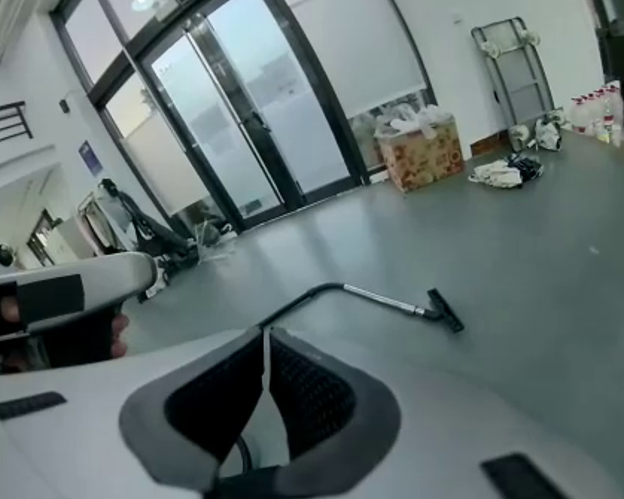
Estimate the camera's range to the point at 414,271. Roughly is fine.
48 in

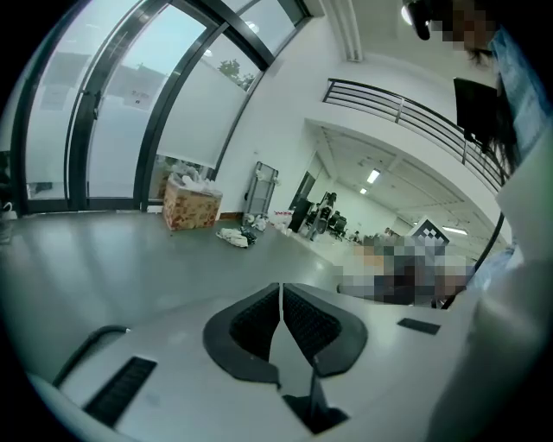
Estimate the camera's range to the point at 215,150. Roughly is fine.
64 in

